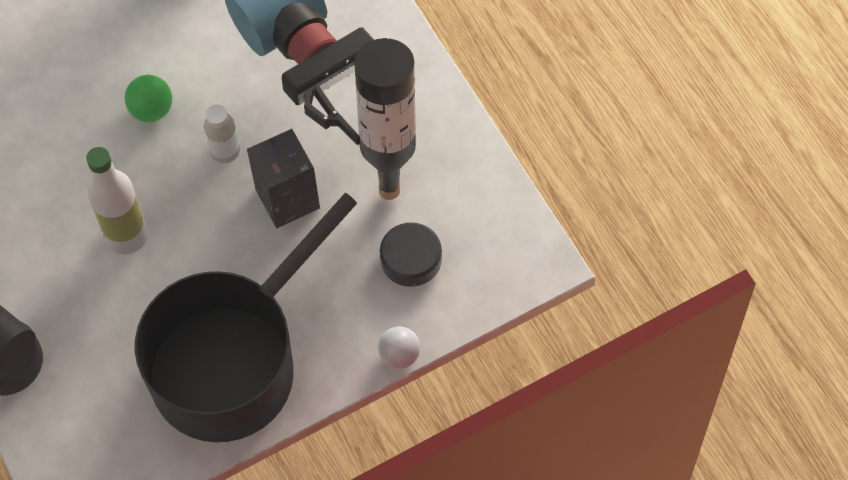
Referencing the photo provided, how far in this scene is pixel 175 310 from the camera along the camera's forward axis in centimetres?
257.2

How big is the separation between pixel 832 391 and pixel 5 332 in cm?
144.6

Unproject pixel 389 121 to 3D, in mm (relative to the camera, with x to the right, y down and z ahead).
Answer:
(-44, -153, 2471)

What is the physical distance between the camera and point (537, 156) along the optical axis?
342.9 centimetres

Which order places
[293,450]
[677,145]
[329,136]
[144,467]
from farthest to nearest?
[677,145], [293,450], [329,136], [144,467]

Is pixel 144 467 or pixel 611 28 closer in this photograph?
pixel 144 467

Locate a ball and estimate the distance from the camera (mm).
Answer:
[148, 98], 2696 mm

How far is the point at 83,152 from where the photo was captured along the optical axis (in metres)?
2.732

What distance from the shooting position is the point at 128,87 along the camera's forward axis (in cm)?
271.3

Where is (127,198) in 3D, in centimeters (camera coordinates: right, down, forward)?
(-39.3, -5.5, 254.0)

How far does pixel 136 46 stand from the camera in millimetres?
2807

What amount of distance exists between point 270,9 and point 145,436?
60.0 centimetres

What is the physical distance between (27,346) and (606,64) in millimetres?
1386

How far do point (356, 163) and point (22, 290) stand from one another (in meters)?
0.497

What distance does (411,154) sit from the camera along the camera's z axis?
2568 mm

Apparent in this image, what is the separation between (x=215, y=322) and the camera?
2610mm

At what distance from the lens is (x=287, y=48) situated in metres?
2.622

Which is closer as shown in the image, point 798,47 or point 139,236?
point 139,236
